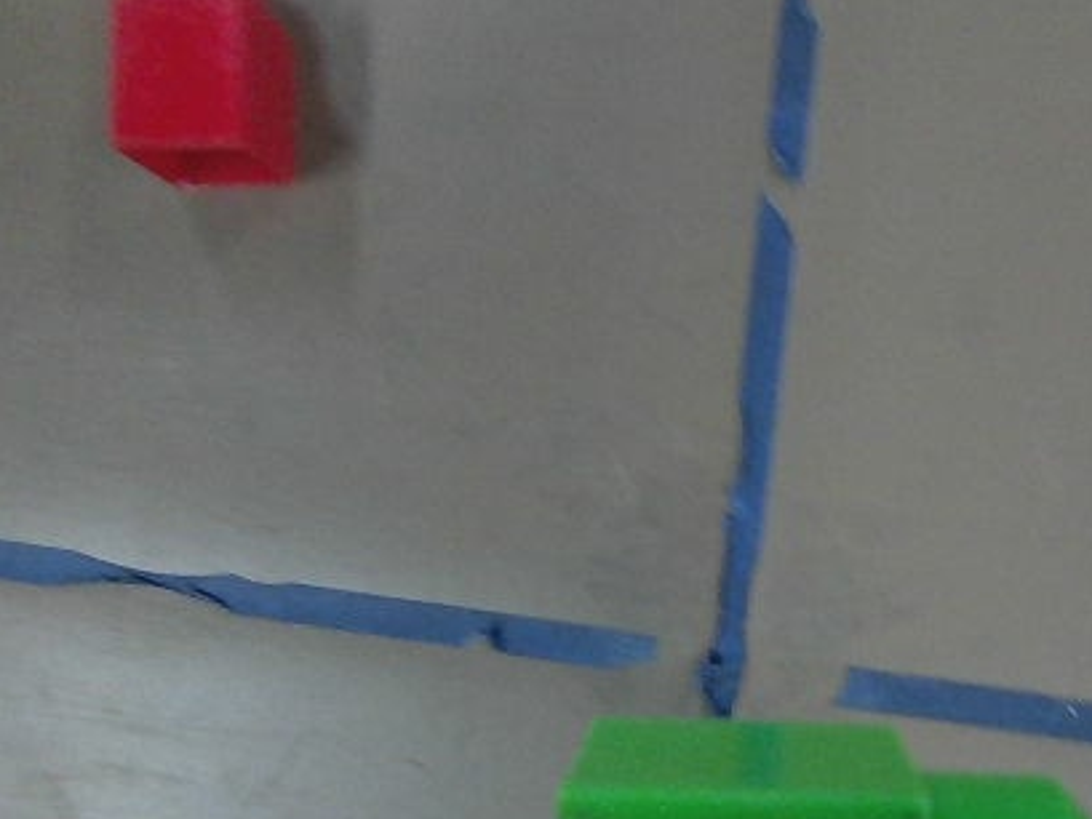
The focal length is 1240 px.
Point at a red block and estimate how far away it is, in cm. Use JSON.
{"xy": [201, 110], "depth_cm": 28.6}
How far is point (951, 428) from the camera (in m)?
0.321
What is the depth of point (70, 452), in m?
0.334
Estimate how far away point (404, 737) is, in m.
0.326
